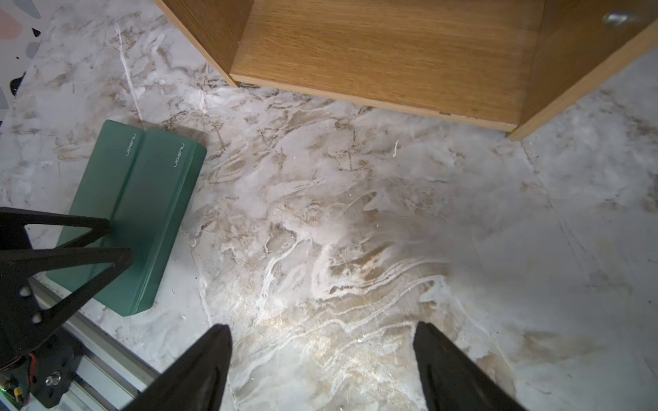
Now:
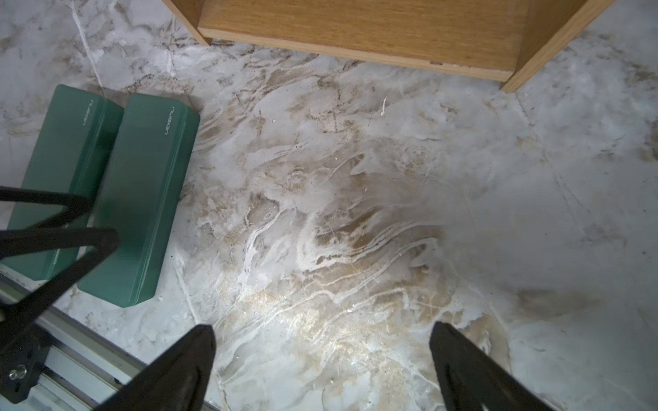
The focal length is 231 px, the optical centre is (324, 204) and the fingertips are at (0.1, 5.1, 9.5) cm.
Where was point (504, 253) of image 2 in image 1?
[510, 294]
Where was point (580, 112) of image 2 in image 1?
[583, 162]
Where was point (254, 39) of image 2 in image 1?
[278, 85]
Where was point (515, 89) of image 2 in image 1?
[521, 138]
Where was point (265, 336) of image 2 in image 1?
[279, 360]
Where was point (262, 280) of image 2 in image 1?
[279, 306]
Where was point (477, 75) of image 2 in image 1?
[483, 125]
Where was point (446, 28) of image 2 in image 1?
[454, 83]
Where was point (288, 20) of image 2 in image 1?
[310, 69]
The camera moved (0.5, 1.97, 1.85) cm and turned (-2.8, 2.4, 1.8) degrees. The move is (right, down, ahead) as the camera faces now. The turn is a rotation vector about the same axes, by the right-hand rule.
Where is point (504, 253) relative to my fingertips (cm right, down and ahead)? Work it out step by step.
Match in image 1: (510, 294)
Lens distortion: small, but non-square pixels can throw off triangulation
Depth by eye ≈ 19.1 cm
Right of the camera ≈ 15.0 cm
Down from the camera ≈ 3.8 cm
Offset = (right, down, depth) - fingertips = (15.0, 3.8, 19.1) - (0.1, 5.1, 9.5) = (14.9, -1.3, 9.6) cm
Between the fingers? no
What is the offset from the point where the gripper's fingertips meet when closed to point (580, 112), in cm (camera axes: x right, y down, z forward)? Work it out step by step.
Match in image 1: (583, 162)
Lens distortion: small, but non-square pixels can throw off triangulation
Depth by eye ≈ 19.1 cm
Right of the camera ≈ 21.3 cm
Down from the camera ≈ -7.2 cm
Offset = (right, down, depth) - fingertips = (21.3, -7.2, 19.1) - (0.1, 5.1, 9.5) = (21.2, -12.3, 9.6) cm
Between the fingers? no
